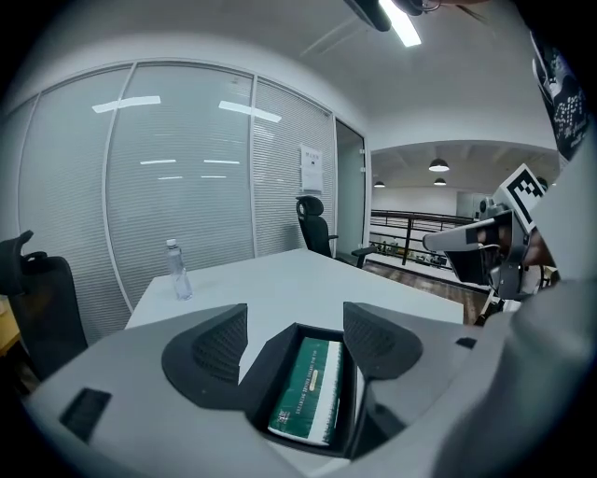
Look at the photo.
Operator: Could you estimate how far the spot at (x=197, y=272) is from the camera?
Robot: Approximately 0.66 meters
Operator: Could you estimate how far the spot at (x=201, y=303) is from the camera?
Robot: Approximately 0.42 meters
Operator: Could you estimate how far the spot at (x=342, y=171) is from the camera?
Robot: Approximately 2.23 meters
Operator: Could you estimate how far the spot at (x=373, y=292) is from the camera?
Robot: Approximately 0.48 meters
Operator: Could you estimate how far the spot at (x=362, y=213) is from the camera?
Robot: Approximately 2.35 meters
Operator: Could you estimate how far the spot at (x=383, y=207) is from the camera?
Robot: Approximately 3.99 meters
Operator: Kindly provide the distance between the spot at (x=197, y=272) and the spot at (x=342, y=171).
Robot: Approximately 2.45 meters
